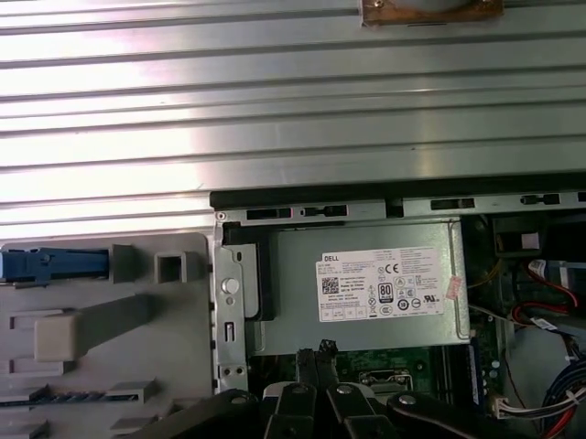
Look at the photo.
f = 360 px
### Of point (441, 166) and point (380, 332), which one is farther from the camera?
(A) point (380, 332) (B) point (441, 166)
B

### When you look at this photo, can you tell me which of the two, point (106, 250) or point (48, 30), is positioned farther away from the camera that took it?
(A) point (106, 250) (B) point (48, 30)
B

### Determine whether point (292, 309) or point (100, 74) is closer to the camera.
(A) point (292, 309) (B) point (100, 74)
A

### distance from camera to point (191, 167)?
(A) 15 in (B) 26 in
A

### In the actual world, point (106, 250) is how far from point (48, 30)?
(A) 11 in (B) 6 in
A

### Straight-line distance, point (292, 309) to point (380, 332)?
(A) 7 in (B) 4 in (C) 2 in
C

